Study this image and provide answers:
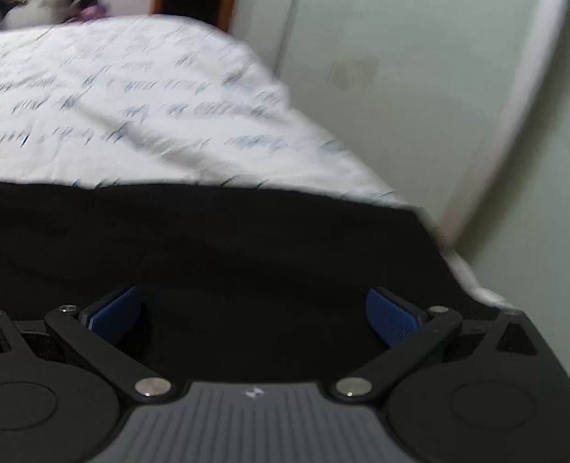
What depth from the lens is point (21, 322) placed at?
7.0 centimetres

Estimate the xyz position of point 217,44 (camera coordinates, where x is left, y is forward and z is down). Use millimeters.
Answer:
(91, 419, -261)

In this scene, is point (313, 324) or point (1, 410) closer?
point (1, 410)

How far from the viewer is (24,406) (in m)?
0.041

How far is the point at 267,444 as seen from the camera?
44 millimetres

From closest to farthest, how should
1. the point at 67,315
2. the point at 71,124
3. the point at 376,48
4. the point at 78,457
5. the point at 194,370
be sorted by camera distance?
the point at 78,457 → the point at 67,315 → the point at 194,370 → the point at 71,124 → the point at 376,48

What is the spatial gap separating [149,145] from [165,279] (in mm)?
113

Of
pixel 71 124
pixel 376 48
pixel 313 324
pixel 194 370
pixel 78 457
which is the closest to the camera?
pixel 78 457

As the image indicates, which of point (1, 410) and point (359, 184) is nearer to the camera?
point (1, 410)

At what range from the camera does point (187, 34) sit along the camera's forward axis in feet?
1.533

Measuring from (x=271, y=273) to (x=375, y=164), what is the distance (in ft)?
1.648

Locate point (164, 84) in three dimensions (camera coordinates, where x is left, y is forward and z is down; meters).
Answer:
(0.114, 0.290, -0.140)

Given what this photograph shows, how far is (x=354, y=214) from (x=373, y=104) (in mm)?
473

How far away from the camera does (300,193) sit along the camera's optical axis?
0.195m

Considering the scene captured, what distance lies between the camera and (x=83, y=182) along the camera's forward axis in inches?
6.52

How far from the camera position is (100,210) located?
0.144m

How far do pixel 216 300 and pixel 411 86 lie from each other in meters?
0.514

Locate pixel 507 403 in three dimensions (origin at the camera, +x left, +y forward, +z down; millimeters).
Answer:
(-42, 47, 32)

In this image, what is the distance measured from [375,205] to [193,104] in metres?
0.170

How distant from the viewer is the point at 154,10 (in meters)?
2.150

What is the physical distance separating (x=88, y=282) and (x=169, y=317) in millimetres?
36

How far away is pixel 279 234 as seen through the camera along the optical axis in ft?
0.549

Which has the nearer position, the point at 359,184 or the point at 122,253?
the point at 122,253
